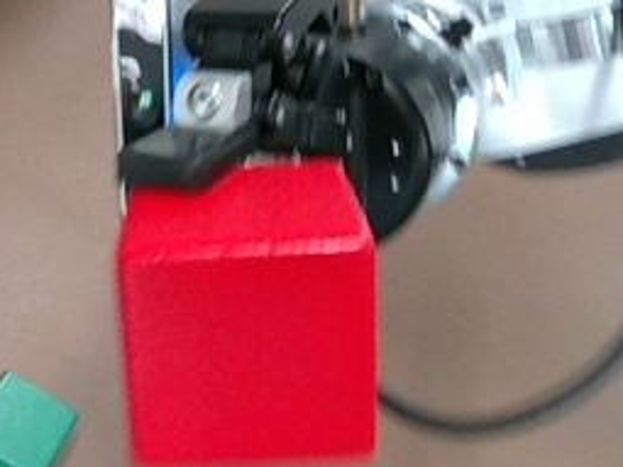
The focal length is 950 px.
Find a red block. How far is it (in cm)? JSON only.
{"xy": [247, 277], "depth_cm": 25.8}
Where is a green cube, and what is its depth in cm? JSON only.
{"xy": [8, 448], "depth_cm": 51.8}
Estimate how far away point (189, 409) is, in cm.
27.0
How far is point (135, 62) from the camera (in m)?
0.342
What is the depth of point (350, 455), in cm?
27.1
